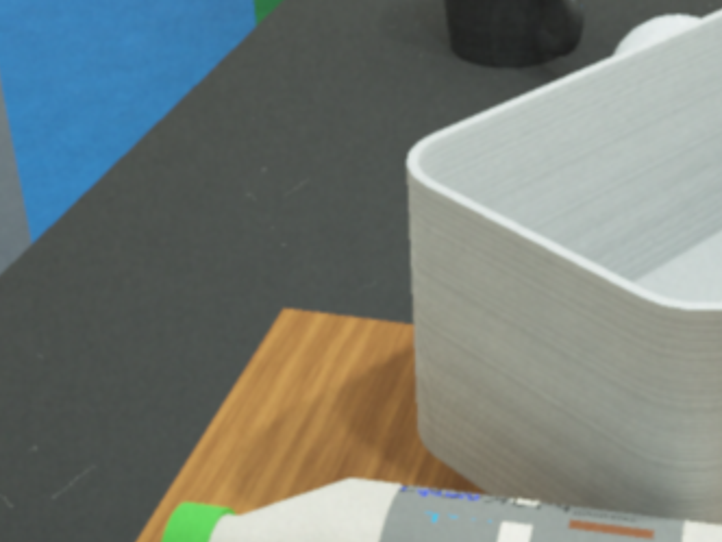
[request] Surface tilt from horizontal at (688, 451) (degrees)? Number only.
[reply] 90
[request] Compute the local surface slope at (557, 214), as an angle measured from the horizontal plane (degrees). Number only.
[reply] 90
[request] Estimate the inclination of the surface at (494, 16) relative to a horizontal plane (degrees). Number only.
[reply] 85
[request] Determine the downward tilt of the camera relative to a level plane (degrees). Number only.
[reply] 32
